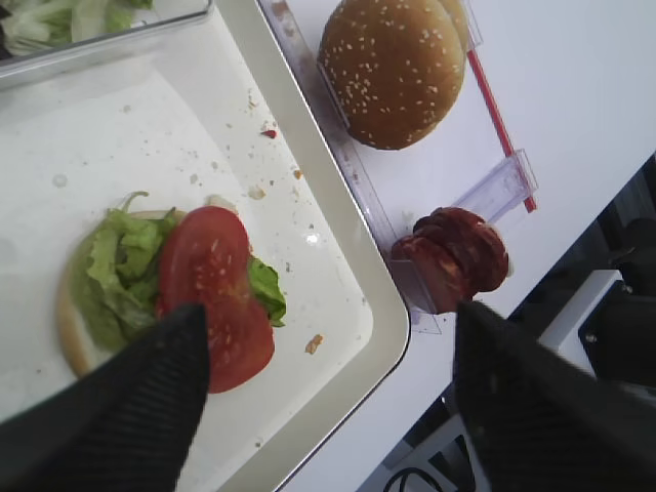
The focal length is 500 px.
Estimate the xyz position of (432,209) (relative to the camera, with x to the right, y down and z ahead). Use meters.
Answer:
(0.074, -0.009, 0.361)

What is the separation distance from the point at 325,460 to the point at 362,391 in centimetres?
5.1

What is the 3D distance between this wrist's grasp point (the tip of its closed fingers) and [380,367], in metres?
0.19

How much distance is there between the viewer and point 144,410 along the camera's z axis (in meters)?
0.08

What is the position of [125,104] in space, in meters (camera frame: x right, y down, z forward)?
(-0.099, -0.057, 0.246)

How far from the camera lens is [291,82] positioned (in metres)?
0.28

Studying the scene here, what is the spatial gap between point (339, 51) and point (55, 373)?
203 mm

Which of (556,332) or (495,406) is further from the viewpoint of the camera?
(556,332)

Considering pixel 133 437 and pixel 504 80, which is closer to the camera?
pixel 133 437

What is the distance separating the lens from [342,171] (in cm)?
28.8

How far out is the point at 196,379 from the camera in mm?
109

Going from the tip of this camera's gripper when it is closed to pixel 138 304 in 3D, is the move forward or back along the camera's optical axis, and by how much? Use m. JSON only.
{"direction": "forward", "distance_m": 0.087}

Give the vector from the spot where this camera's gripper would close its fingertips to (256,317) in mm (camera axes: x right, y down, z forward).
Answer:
(-36, 18, 123)

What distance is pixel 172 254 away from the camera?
0.20 m

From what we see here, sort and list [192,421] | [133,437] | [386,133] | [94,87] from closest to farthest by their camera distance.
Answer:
[133,437] < [192,421] < [94,87] < [386,133]

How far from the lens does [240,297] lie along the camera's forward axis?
9.30 inches

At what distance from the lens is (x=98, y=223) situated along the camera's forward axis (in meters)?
0.24

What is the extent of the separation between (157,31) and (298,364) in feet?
0.63

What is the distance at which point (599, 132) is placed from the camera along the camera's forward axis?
0.49 metres

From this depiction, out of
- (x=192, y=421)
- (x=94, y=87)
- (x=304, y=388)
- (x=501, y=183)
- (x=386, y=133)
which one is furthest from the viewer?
(x=501, y=183)

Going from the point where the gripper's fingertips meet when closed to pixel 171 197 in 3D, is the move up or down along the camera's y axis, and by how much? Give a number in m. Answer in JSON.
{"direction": "up", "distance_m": 0.041}

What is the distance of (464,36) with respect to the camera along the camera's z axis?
0.26 meters

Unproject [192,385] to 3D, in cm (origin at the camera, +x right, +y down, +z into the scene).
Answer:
(-2.9, 3.4, 10.6)

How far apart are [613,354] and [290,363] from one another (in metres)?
0.27

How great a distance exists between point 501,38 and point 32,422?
431 millimetres

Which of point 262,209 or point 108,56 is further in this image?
point 262,209

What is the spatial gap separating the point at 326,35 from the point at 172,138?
0.10m
